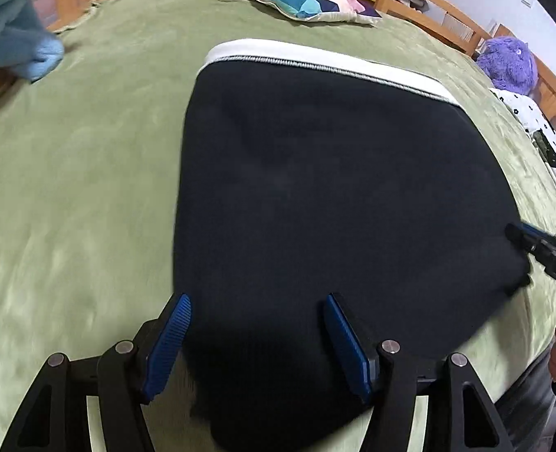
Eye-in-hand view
What's the distance between the surface at (218, 112) and the surface at (374, 271)? Use mm. Return JSON. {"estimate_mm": 151}
What is the depth value of the surface at (451, 85)? Use mm. Return JSON. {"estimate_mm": 468}
the depth at the surface at (374, 271)? Use mm. Return JSON. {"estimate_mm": 140}
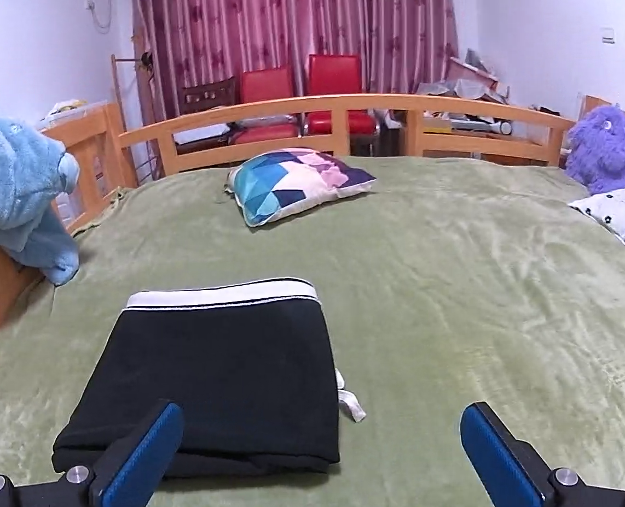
What's the distance between the surface at (423, 132) and the surface at (209, 446)? Use mm. Return JSON. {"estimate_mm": 1219}
What is the depth value of the surface at (138, 395)? Use mm. Return JSON. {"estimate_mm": 343}
the depth at the surface at (423, 132)? Use mm. Return JSON. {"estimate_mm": 1171}
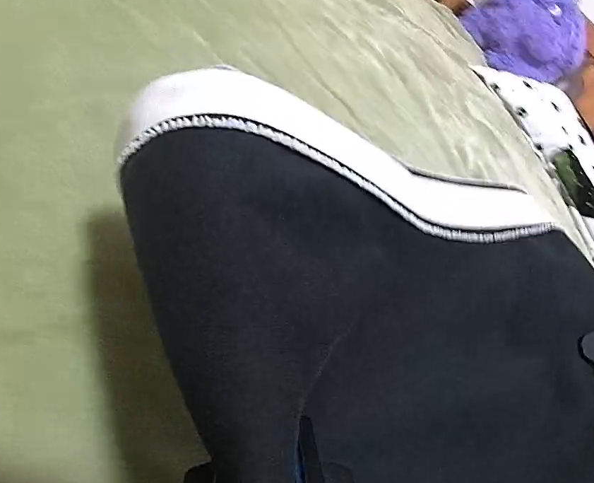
What's the distance between the surface at (444, 262) and the surface at (17, 279)? Use mm. Return JSON. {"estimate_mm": 193}
What is the depth value of the surface at (444, 262)? Use mm. Return JSON. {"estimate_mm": 192}
the depth at the surface at (134, 456)? Use mm. Return JSON. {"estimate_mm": 152}
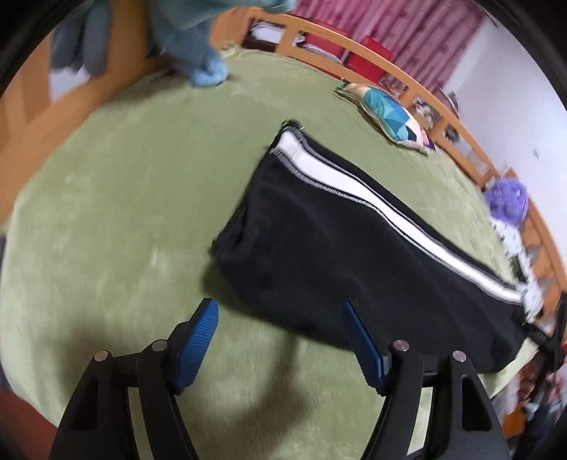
What's the distance between the surface at (432, 173) and the surface at (167, 118)? Use mm. Return JSON. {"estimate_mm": 775}
What is the depth value of the surface at (129, 262)? Use mm. Return JSON. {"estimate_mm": 136}
the depth at the surface at (204, 137)? Use mm. Return JSON. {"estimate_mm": 250}
